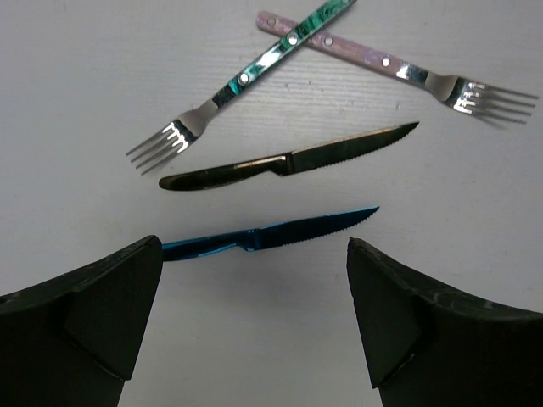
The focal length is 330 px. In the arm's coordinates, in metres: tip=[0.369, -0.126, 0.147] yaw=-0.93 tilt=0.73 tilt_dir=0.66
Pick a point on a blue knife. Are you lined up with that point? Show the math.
Blue knife: at (271, 235)
Going straight down, the gripper lands at: (262, 201)
Gap right in the image ≈ 0.008 m
Gap up in the image ≈ -0.030 m
Image right, in the arm's axes = (cos(yaw), sin(yaw)) = (cos(-0.93), sin(-0.93)) = (0.598, -0.802)
Image up, in the arm's axes = (-sin(yaw), cos(yaw)) = (0.802, 0.598)
Move = gap right × image right + gap up × image up = 0.008 × (0.598, -0.802) + (-0.030) × (0.802, 0.598) = (-0.019, -0.024) m
Goal = tip + move = (0.369, -0.126) + (-0.019, -0.024) = (0.350, -0.150) m
Length of the move = √((-0.019)² + (-0.024)²) = 0.031 m
Lined up (within 0.02 m)? 0.031 ≥ 0.02, so no
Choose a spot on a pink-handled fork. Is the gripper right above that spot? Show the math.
Pink-handled fork: at (399, 68)
Going straight down, the gripper lands at: (262, 201)
Gap right in the image ≈ 0.106 m
Gap up in the image ≈ 0.105 m
Image right, in the arm's axes = (cos(yaw), sin(yaw)) = (cos(-0.93), sin(-0.93)) = (0.598, -0.802)
Image up, in the arm's axes = (-sin(yaw), cos(yaw)) = (0.802, 0.598)
Move = gap right × image right + gap up × image up = 0.106 × (0.598, -0.802) + 0.105 × (0.802, 0.598) = (0.148, -0.022) m
Goal = tip + move = (0.369, -0.126) + (0.148, -0.022) = (0.517, -0.148) m
Length of the move = √(0.148² + (-0.022)²) = 0.150 m
Lined up (within 0.02 m)? 0.150 ≥ 0.02, so no
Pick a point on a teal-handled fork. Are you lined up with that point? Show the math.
Teal-handled fork: at (246, 76)
Going straight down, the gripper lands at: (262, 201)
Gap right in the image ≈ -0.011 m
Gap up in the image ≈ 0.098 m
Image right, in the arm's axes = (cos(yaw), sin(yaw)) = (cos(-0.93), sin(-0.93)) = (0.598, -0.802)
Image up, in the arm's axes = (-sin(yaw), cos(yaw)) = (0.802, 0.598)
Move = gap right × image right + gap up × image up = -0.011 × (0.598, -0.802) + 0.098 × (0.802, 0.598) = (0.072, 0.067) m
Goal = tip + move = (0.369, -0.126) + (0.072, 0.067) = (0.441, -0.059) m
Length of the move = √(0.072² + 0.067²) = 0.098 m
Lined up (within 0.02 m)? 0.098 ≥ 0.02, so no
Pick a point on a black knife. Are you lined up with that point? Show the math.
Black knife: at (288, 161)
Going straight down, the gripper lands at: (262, 201)
Gap right in the image ≈ 0.022 m
Gap up in the image ≈ 0.033 m
Image right, in the arm's axes = (cos(yaw), sin(yaw)) = (cos(-0.93), sin(-0.93)) = (0.598, -0.802)
Image up, in the arm's axes = (-sin(yaw), cos(yaw)) = (0.802, 0.598)
Move = gap right × image right + gap up × image up = 0.022 × (0.598, -0.802) + 0.033 × (0.802, 0.598) = (0.040, 0.002) m
Goal = tip + move = (0.369, -0.126) + (0.040, 0.002) = (0.409, -0.124) m
Length of the move = √(0.040² + 0.002²) = 0.040 m
Lined up (within 0.02 m)? 0.040 ≥ 0.02, so no
